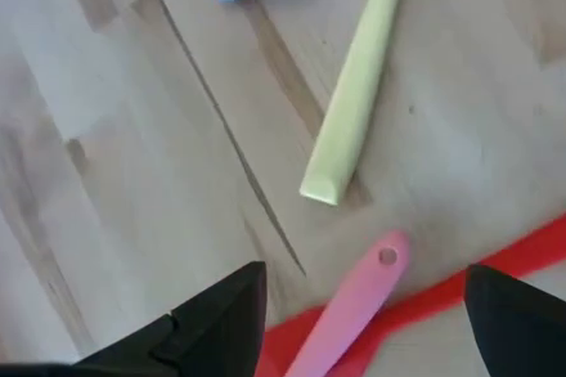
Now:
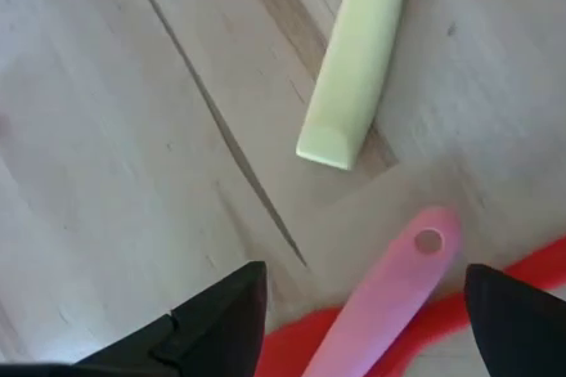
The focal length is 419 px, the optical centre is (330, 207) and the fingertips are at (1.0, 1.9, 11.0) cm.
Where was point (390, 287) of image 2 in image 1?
[360, 290]
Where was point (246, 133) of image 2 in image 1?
[264, 175]
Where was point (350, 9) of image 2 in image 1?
[342, 91]
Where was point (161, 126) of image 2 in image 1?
[202, 169]
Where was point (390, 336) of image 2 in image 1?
[359, 327]
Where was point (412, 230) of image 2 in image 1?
[377, 248]
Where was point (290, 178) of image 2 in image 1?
[294, 209]
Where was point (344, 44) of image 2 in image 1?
[336, 115]
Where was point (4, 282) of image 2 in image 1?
[77, 281]
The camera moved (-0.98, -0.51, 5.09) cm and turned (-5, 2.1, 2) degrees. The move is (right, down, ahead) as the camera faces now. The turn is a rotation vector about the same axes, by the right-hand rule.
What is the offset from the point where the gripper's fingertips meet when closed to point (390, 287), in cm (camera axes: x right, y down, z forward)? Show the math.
Match in image 1: (360, 290)
Lens distortion: small
Without the rotation = (360, 290) rotated by (5, -2.1, -2) degrees = (346, 252)
Disparity in x = 346 - 390 = -44 px
Pixels from centre = 346 - 330 = 16 px
Depth = (focal length * move right - pixels from centre * move ahead) / disparity = (419 * (-0.98) - 16 * 5.09) / (-44) = (-410.62 - 81.44) / (-44) = -492.06 / (-44) = 11.2 cm
Right of the camera = (x - centre x) * depth / focal length = (390 - 330) * 11.2 / 419 = 1.6 cm
Down from the camera = (y - centre y) * depth / focal length = (287 - 207) * 11.2 / 419 = 2.1 cm
From the fingertips = (right, down, depth) - fingertips = (1.6, 2.1, 11.2) - (1.0, 1.9, 11.0) = (0.6, 0.2, 0.2) cm
Is that point where the fingertips would close? yes
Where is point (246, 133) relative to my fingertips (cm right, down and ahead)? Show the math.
Match in image 1: (264, 175)
Lens distortion: small
Without the rotation = (264, 175) rotated by (5, -2.1, -2) degrees = (246, 140)
Disparity in y = 140 - 133 = 7 px, too small to triangulate
Depth by eye ≈ 14.2 cm
Right of the camera = (x - centre x) * depth / focal length = (246 - 330) * 14.2 / 419 = -2.8 cm
Down from the camera = (y - centre y) * depth / focal length = (133 - 207) * 14.2 / 419 = -2.5 cm
From the fingertips = (right, down, depth) - fingertips = (-2.8, -2.5, 14.2) - (1.0, 1.9, 11.0) = (-3.8, -4.4, 3.2) cm
Is that point where the fingertips would close? no
